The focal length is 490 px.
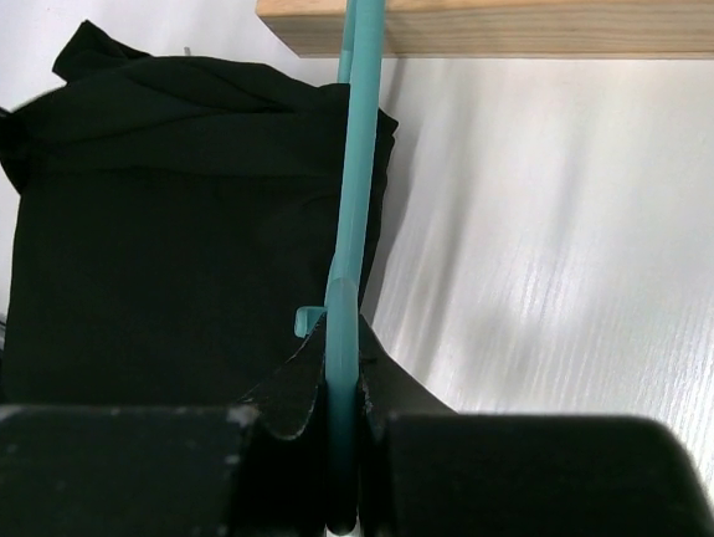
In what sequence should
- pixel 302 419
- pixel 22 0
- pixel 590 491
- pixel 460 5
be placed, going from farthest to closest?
1. pixel 22 0
2. pixel 460 5
3. pixel 302 419
4. pixel 590 491

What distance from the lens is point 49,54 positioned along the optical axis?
45.1 centimetres

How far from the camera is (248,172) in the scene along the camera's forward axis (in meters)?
0.26

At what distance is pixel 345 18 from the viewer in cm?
25.8

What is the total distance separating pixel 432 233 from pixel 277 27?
0.522ft

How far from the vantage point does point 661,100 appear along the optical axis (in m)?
0.24

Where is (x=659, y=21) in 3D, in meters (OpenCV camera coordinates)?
(0.138, -0.112, 0.220)

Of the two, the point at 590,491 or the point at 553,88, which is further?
the point at 553,88

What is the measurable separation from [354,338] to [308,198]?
0.16 m

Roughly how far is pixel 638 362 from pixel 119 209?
0.31 metres

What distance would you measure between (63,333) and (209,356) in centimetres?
8.8

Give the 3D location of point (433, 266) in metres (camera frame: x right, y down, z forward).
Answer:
(0.044, -0.001, 0.281)

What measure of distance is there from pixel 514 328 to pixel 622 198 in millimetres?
85

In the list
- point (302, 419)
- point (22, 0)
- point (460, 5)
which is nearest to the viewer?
point (302, 419)

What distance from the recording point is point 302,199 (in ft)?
0.84

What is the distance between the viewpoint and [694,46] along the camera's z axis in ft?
0.76

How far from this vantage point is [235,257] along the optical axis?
0.931 feet

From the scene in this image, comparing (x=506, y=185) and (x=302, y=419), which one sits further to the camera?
(x=506, y=185)

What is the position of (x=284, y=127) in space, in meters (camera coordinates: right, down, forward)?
(-0.037, -0.072, 0.249)

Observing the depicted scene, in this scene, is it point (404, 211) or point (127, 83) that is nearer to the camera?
point (127, 83)

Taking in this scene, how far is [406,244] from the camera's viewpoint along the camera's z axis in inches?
11.36

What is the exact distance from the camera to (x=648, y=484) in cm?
3.2

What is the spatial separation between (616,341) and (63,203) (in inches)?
13.06
